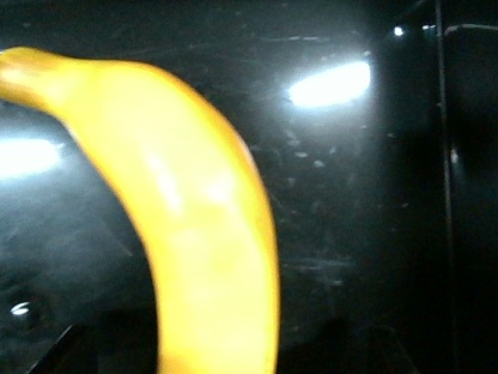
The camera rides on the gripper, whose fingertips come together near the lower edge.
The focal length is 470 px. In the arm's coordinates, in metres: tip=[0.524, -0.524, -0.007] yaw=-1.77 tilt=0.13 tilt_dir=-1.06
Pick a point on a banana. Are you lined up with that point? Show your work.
Banana: pixel (202, 237)
Where the gripper would land: (233, 359)
Error right in the picture: about -0.008 m
Error up in the picture: about 0.049 m
Picture right, in the arm's axes = (cos(yaw), sin(yaw)) = (cos(-1.77), sin(-1.77)) = (-0.198, -0.980)
Picture up, in the arm's axes = (-sin(yaw), cos(yaw)) = (0.980, -0.198)
Move = error right * picture right + error up * picture up = -0.008 * (-0.198, -0.980) + 0.049 * (0.980, -0.198) = (0.050, -0.002) m
New position = tip + move = (0.524, -0.524) + (0.050, -0.002) = (0.574, -0.526) m
Distance to move = sqrt(0.050^2 + (-0.002)^2) = 0.050 m
Lined up (within 0.02 m)? 0.050 >= 0.02, so no
